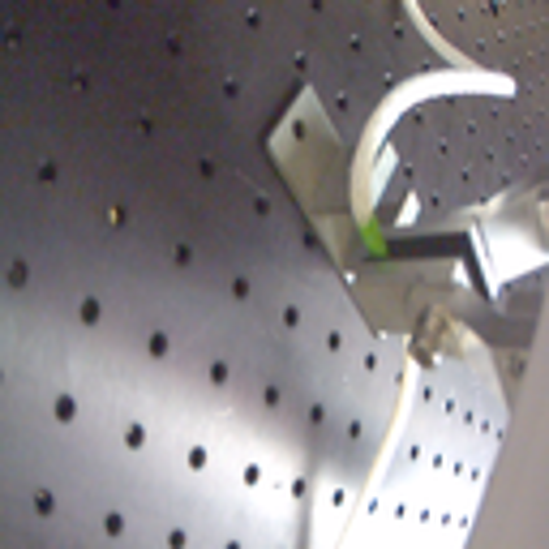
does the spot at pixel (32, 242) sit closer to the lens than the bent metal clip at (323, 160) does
Yes
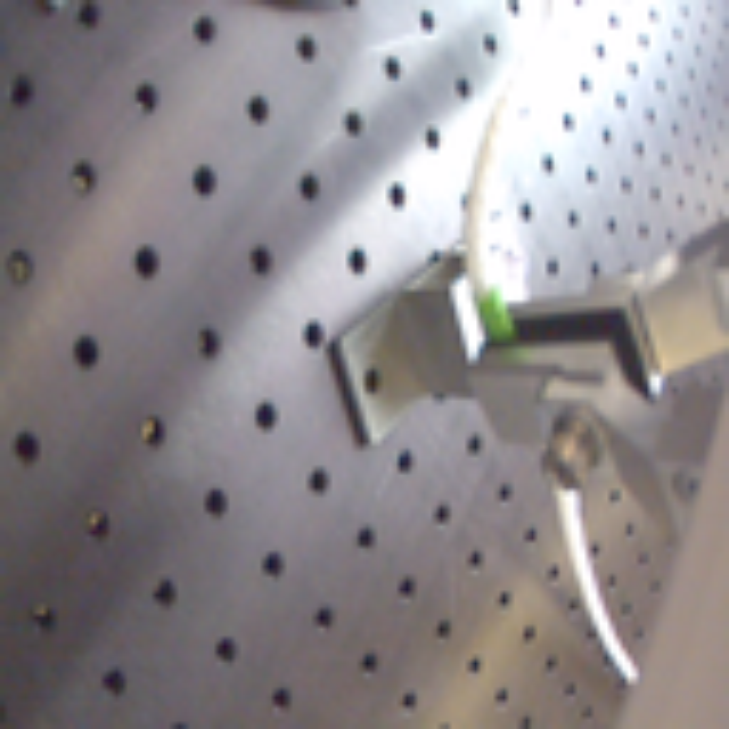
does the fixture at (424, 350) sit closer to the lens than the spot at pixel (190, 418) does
No
